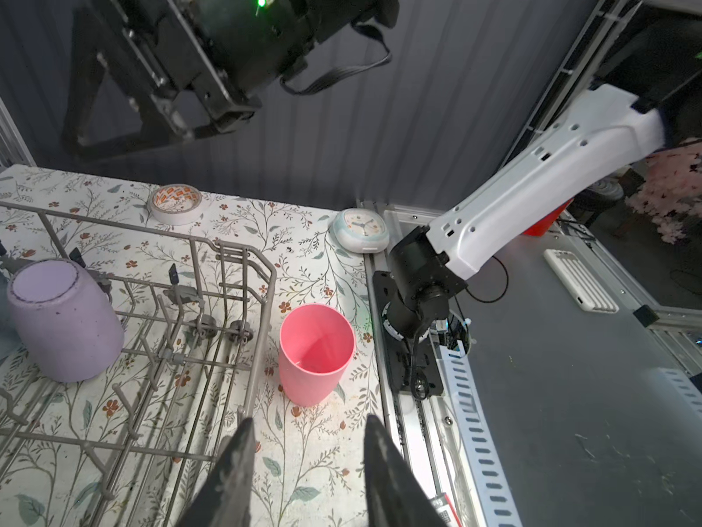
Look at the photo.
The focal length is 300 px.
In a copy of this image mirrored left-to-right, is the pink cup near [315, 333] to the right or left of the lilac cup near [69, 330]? left
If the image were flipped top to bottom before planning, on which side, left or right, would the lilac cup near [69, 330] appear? left
